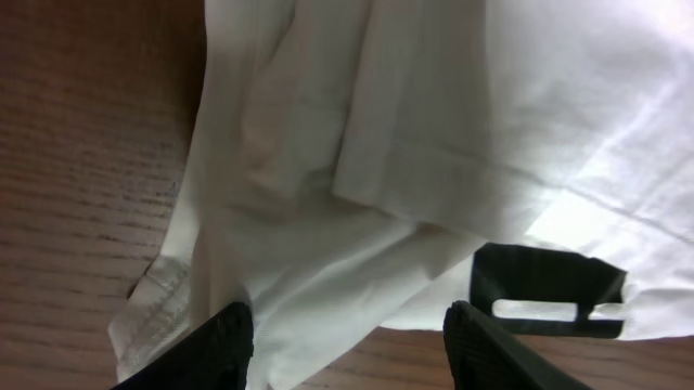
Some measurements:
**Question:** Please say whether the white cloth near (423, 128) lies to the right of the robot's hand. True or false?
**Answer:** True

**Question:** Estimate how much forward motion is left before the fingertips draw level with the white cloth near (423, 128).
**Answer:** That'd be 3.7 centimetres.

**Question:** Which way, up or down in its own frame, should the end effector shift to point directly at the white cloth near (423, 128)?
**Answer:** Move the gripper up.

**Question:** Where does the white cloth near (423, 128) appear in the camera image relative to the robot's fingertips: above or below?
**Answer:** In the camera image, the white cloth near (423, 128) is above the robot's fingertips.

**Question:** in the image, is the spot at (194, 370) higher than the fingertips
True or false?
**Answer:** False.

